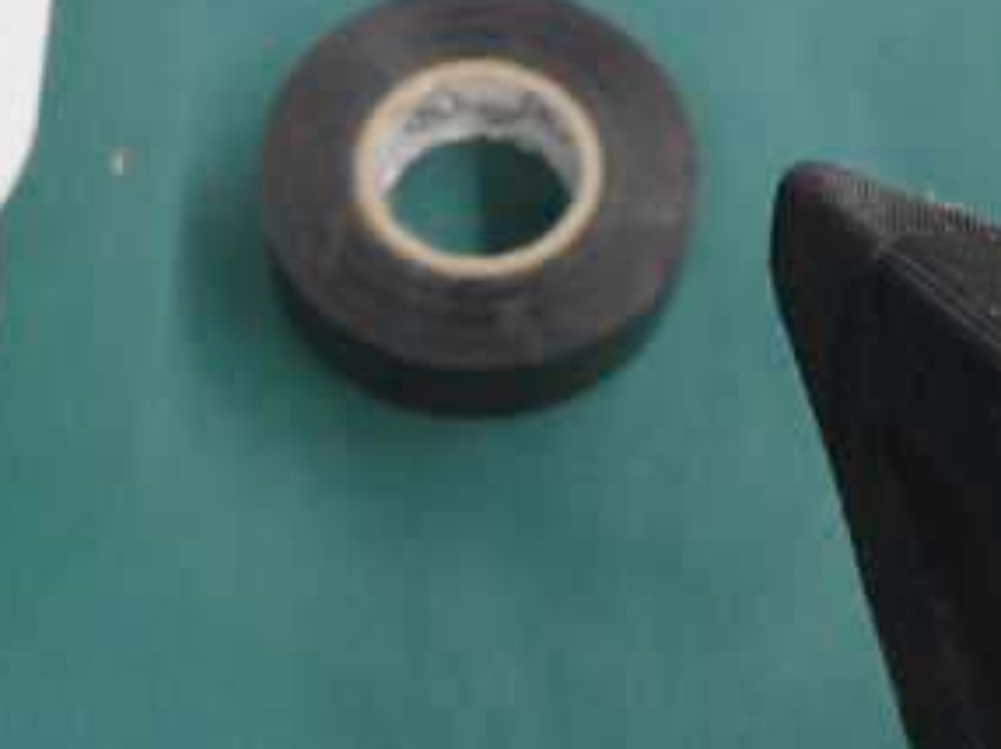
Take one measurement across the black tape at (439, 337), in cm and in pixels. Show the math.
True size ≈ 6.4 cm
Edges: (264, 199), (691, 199)
Size in the image = 691 - 264 = 427 px
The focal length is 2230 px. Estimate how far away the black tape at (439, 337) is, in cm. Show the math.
Depth = focal length * true size / size in the image = 2230 * 6.4 / 427 = 33.4 cm
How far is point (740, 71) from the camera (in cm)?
36.5
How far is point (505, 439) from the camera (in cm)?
33.4
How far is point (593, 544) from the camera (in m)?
0.33
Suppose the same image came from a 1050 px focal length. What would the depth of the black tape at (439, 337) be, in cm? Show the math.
Depth = focal length * true size / size in the image = 1050 * 6.4 / 427 = 15.7 cm
